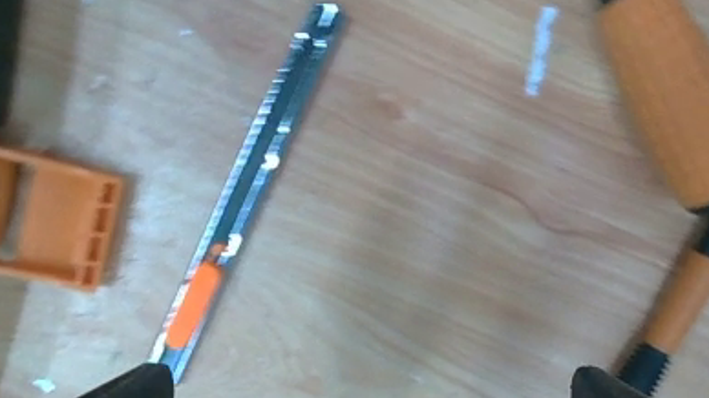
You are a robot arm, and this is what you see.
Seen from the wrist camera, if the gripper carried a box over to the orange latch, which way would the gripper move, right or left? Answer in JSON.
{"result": "left"}
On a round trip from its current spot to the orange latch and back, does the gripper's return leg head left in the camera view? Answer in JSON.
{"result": "no"}
